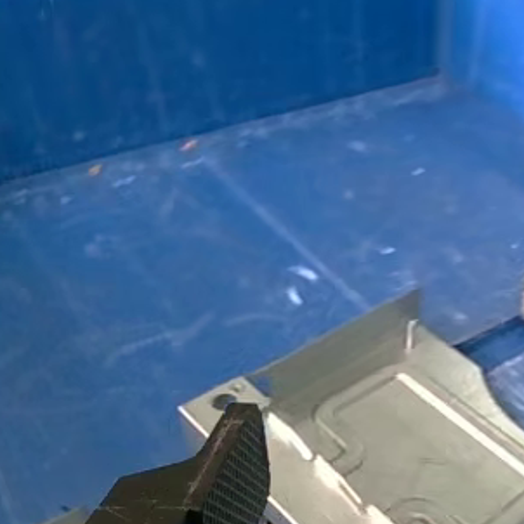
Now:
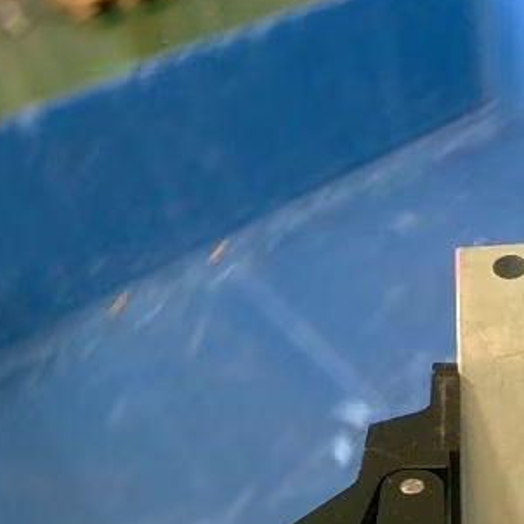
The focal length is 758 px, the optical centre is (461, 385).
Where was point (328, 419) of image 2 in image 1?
[283, 275]
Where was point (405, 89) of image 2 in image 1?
[370, 42]
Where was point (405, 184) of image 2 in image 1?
[360, 121]
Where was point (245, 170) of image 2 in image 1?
[223, 78]
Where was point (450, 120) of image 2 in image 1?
[403, 80]
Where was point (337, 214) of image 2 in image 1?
[299, 133]
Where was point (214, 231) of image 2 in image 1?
[187, 126]
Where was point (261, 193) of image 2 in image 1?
[233, 102]
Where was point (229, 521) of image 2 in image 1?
[192, 334]
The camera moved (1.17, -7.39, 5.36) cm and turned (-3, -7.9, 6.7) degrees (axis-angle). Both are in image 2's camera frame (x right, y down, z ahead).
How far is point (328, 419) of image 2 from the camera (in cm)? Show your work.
Match in image 1: (283, 275)
Lens distortion: small
With the camera's turn undone = (283, 275) rotated by (3, 7.9, -6.7) degrees = (376, 252)
Shift in y = 252 - 419 = -167 px
Pixels from centre = 252 - 385 = -133 px
Depth = (focal length × move down - pixels from centre × move ahead) / shift = (758 × (-7.39) - (-133) × 5.36) / (-167) = (-5601.62 - (-712.88)) / (-167) = -4888.74 / (-167) = 29.3 cm
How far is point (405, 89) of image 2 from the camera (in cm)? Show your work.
Match in image 1: (370, 42)
Lens distortion: small
With the camera's turn undone = (370, 42) rotated by (3, 7.9, -6.7) degrees = (432, 4)
Shift in y = 4 - 89 = -85 px
Pixels from centre = 4 - 385 = -381 px
Depth = (focal length × move down - pixels from centre × move ahead) / shift = (758 × (-7.39) - (-381) × 5.36) / (-85) = (-5601.62 - (-2042.16)) / (-85) = -3559.46 / (-85) = 41.9 cm
